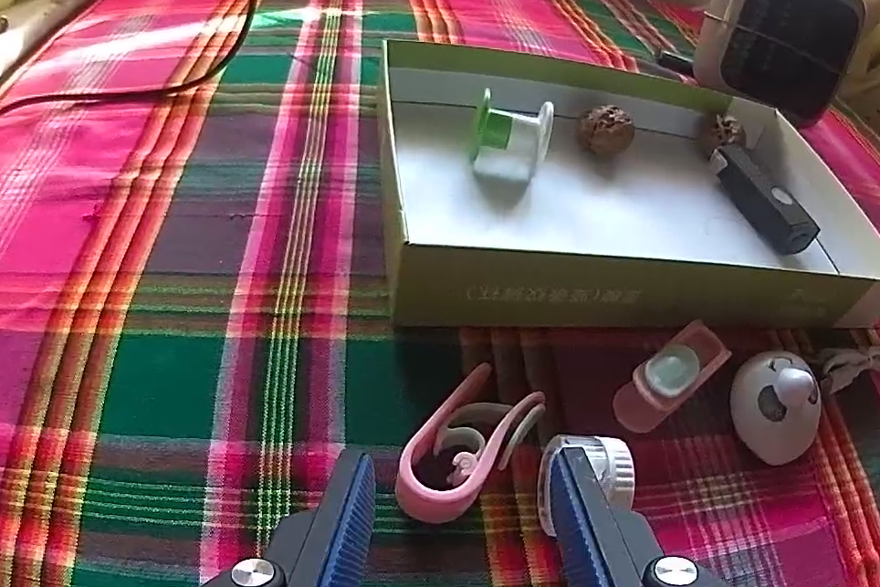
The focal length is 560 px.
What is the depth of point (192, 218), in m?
0.20
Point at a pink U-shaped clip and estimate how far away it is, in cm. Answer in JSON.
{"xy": [437, 506], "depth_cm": 13.3}
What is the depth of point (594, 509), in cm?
9.4
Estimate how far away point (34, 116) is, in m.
0.22
